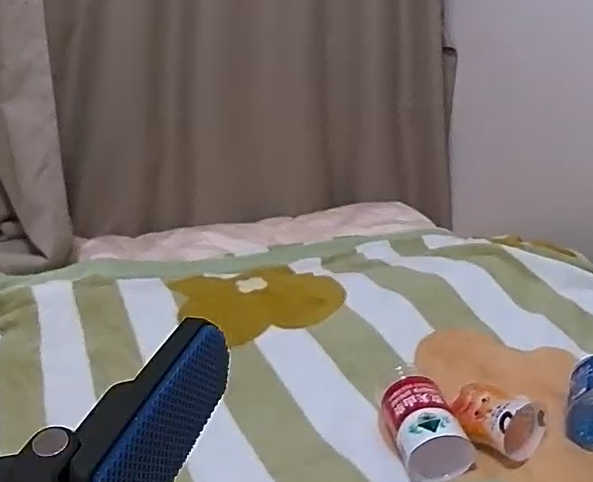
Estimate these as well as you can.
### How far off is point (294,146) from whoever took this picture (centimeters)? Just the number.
120.1

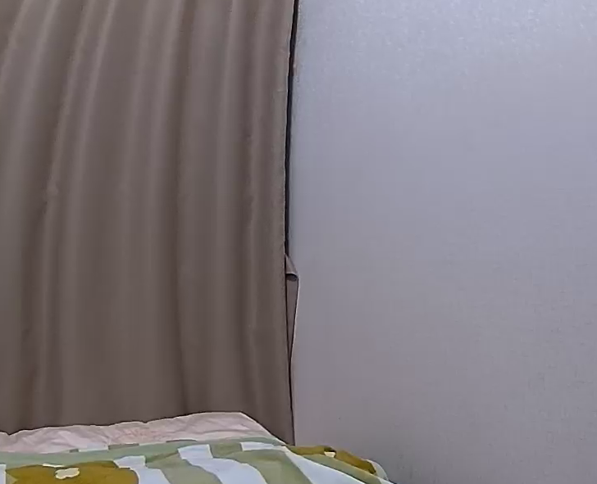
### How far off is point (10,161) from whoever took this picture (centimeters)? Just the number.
108.3

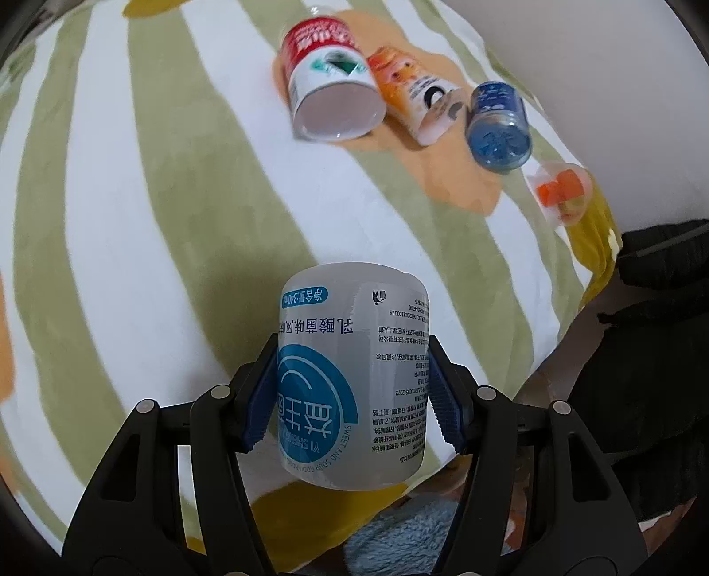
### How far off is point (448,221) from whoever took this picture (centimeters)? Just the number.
17.7

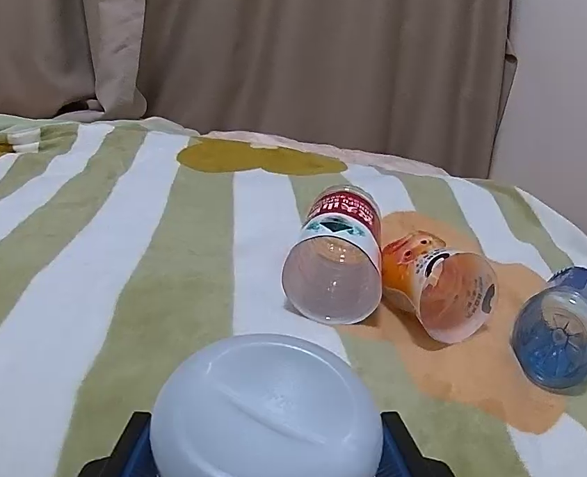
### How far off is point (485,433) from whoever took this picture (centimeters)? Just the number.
17.4

